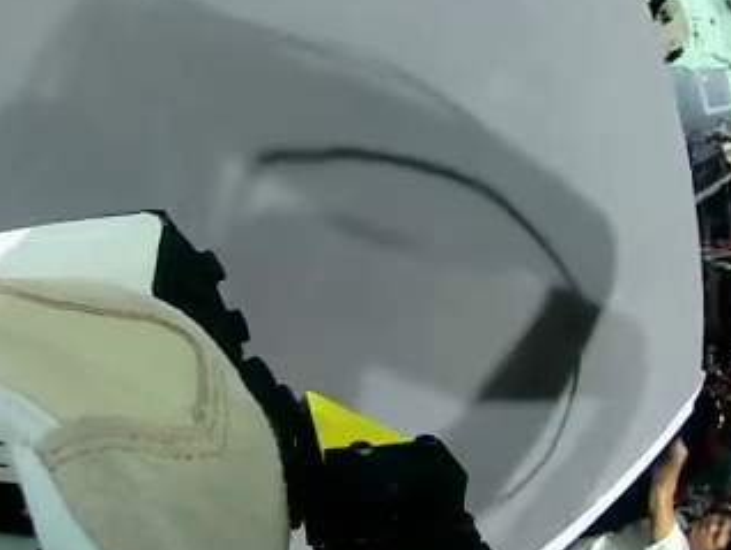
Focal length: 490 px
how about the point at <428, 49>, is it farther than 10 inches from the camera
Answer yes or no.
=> Yes.
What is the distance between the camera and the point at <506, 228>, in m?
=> 0.39
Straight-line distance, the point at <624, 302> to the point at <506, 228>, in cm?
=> 22
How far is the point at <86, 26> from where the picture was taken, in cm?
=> 23
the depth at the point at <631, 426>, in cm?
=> 53
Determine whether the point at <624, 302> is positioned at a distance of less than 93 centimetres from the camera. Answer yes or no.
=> Yes.
